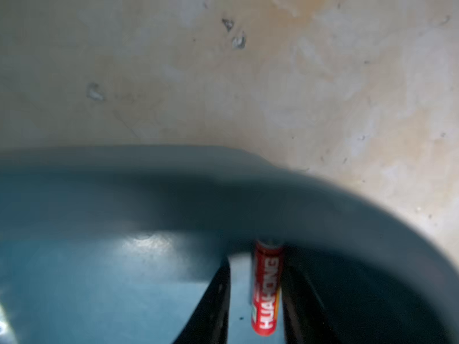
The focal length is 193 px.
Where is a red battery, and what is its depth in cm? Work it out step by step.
Pixel: (265, 288)
Edges: (253, 288), (280, 289)
Apparent size = sqrt((280 - 253)^2 + (289 - 288)^2) = 27 px
Actual size ≈ 1.2 cm
Distance = focal length * actual size / apparent size = 193 * 1.2 / 27 = 8.6 cm
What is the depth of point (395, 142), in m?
0.092
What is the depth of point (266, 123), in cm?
8.1
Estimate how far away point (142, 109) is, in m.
0.072
